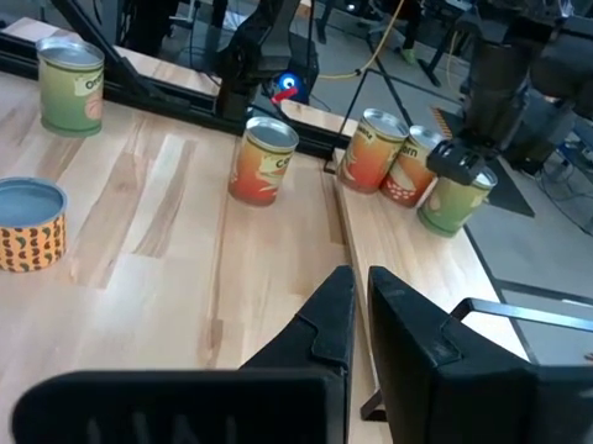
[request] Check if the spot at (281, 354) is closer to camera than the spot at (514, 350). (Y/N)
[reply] Y
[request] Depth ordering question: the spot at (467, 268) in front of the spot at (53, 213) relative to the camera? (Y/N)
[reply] N
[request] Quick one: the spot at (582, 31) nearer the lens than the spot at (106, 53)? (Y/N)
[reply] Y
